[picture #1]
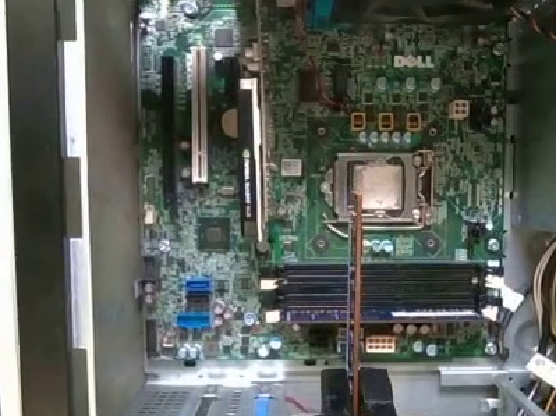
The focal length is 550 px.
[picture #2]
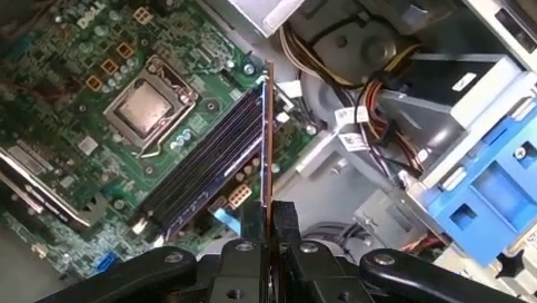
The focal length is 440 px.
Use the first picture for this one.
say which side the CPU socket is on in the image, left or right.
right
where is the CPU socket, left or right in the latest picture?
left
